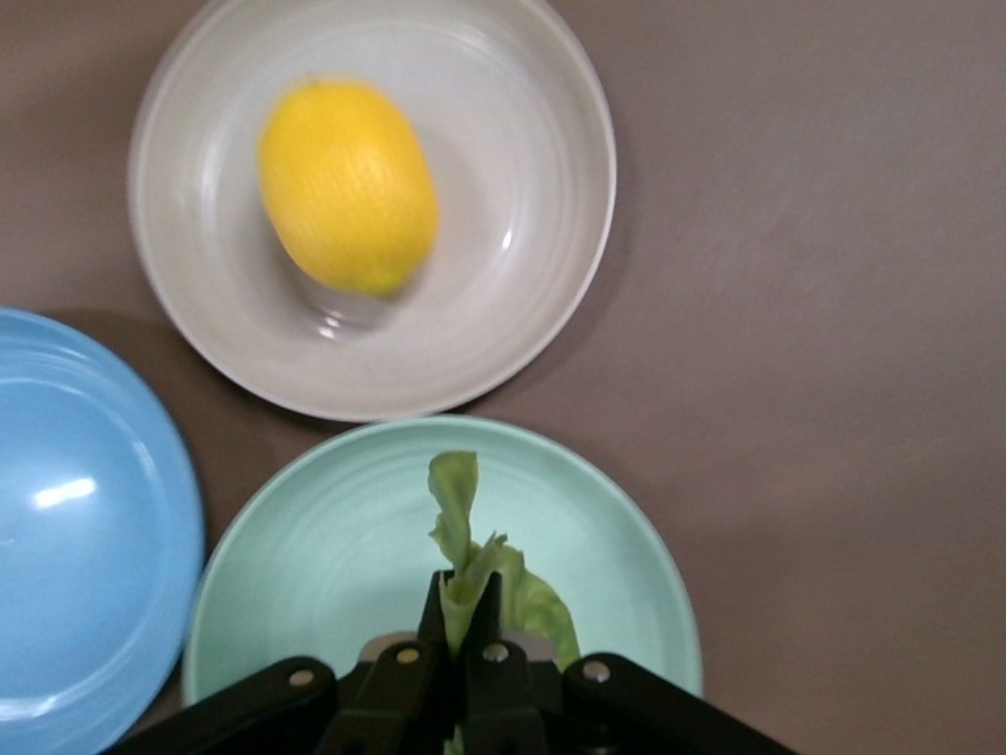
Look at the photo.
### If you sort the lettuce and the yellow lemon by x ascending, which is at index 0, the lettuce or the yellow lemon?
the yellow lemon

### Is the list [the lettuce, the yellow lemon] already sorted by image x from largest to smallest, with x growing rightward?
yes

